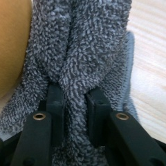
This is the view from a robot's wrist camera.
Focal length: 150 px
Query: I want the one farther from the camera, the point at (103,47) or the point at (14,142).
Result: the point at (103,47)
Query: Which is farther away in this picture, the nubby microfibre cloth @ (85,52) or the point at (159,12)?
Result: the point at (159,12)
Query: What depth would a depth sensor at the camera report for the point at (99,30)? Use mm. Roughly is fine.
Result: 84 mm
